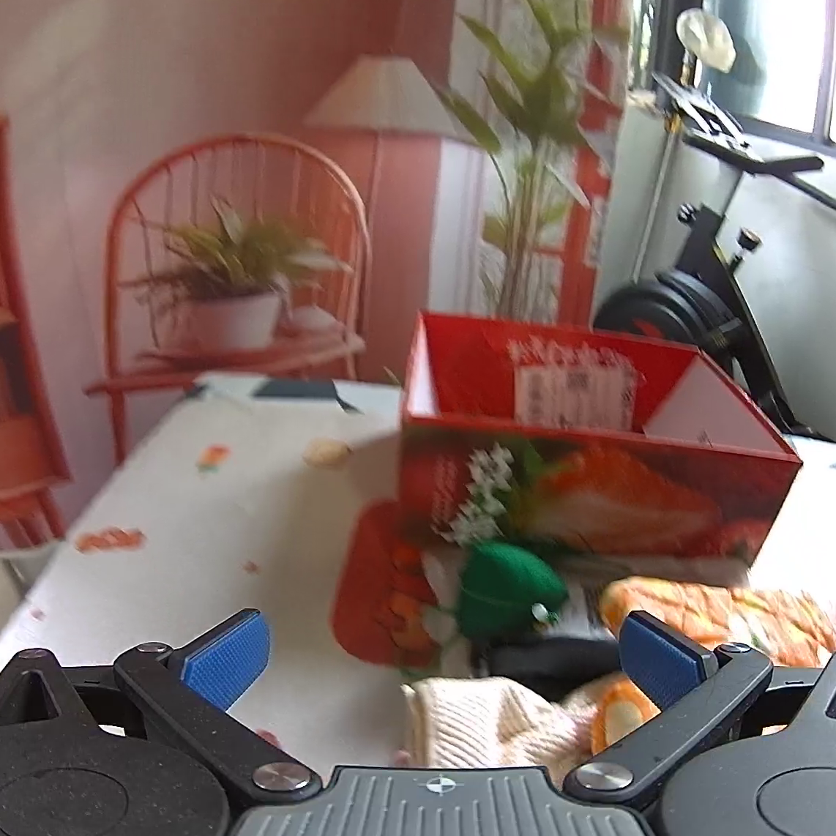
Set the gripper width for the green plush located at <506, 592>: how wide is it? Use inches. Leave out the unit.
2.3

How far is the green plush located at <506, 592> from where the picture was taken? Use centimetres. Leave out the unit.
30.9

